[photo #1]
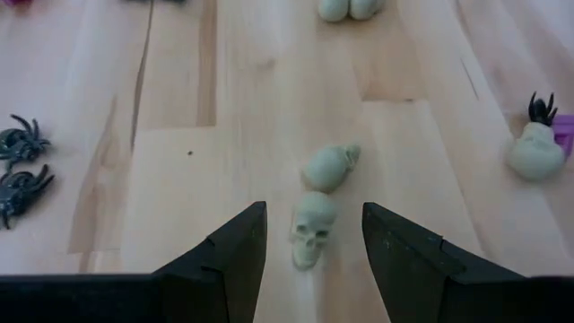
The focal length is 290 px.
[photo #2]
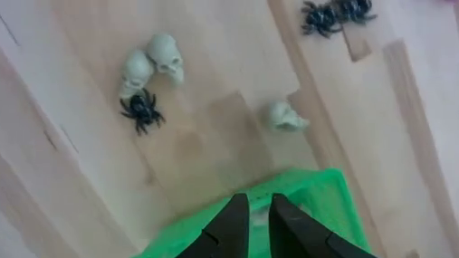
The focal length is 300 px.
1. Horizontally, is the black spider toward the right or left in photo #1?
Left.
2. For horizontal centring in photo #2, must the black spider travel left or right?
Right.
